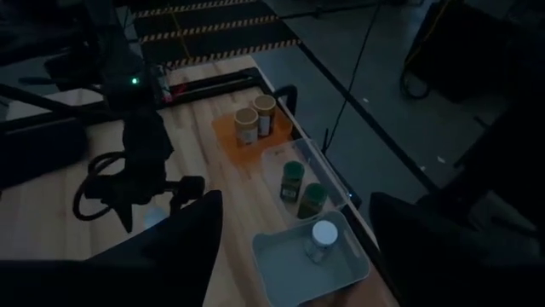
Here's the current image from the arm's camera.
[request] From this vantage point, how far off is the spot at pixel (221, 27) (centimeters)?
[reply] 280.6cm
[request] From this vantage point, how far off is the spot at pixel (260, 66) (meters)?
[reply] 2.417m
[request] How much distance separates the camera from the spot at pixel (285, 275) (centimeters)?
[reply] 55.0cm
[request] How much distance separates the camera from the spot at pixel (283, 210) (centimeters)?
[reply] 64.8cm
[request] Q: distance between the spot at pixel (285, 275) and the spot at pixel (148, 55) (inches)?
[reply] 96.4in
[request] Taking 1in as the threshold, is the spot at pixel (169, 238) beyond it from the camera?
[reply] yep
